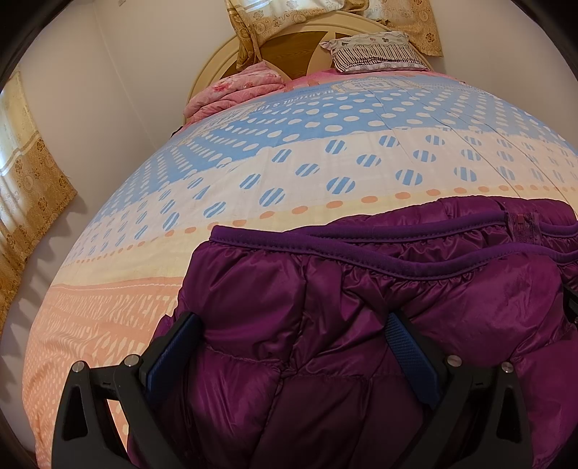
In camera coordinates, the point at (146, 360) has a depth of 6.1 centimeters.
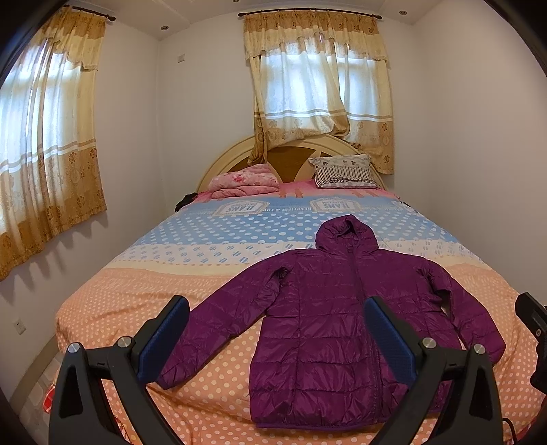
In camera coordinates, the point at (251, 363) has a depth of 33.3 centimeters.
